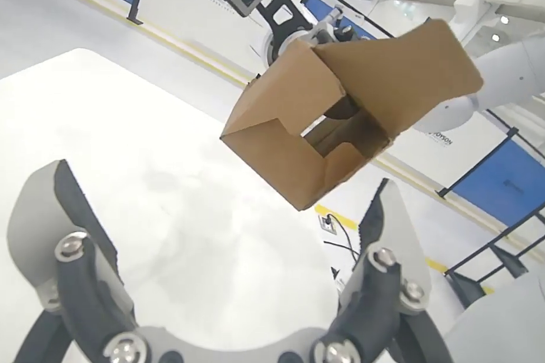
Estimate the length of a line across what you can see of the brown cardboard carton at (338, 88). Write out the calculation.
Physical size ≈ 7.7 cm
Opposite edges: (308, 45), (382, 150)
Size in pixels = √((382 − 308)² + (150 − 45)²) = 128 px
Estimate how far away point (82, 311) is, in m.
0.061
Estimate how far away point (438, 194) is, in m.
3.593
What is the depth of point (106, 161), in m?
0.390
